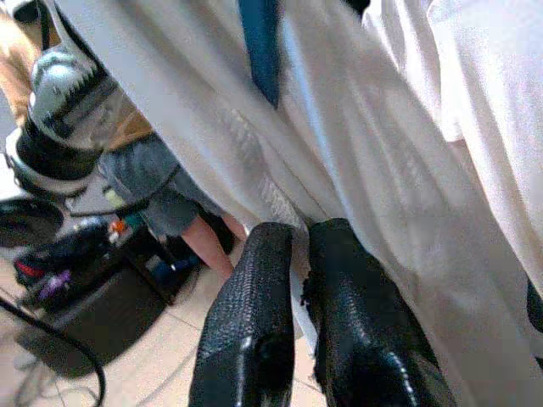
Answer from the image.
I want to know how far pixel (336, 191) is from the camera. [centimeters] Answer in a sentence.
The camera depth at pixel (336, 191) is 8.7 centimeters.

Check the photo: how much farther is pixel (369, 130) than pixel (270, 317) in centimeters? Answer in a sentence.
The additional distance from the camera to pixel (369, 130), beyond pixel (270, 317), is 3.2 centimeters.

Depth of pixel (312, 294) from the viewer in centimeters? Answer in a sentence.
In camera coordinates, pixel (312, 294) has a depth of 7.9 centimeters.

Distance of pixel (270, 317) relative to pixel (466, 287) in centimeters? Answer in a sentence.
The direct distance between pixel (466, 287) and pixel (270, 317) works out to 5.8 centimeters.

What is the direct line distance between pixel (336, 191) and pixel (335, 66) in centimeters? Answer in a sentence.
The straight-line distance between pixel (336, 191) and pixel (335, 66) is 3.2 centimeters.

